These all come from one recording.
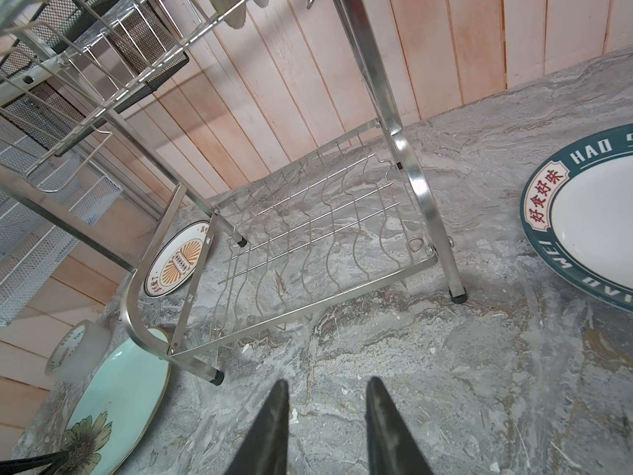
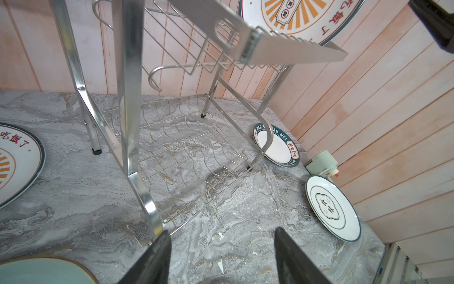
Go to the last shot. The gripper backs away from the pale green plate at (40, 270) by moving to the right.
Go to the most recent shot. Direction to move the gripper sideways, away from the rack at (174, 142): right.
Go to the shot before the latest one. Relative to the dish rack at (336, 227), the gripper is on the left.
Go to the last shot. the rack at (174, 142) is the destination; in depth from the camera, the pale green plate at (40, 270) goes farther
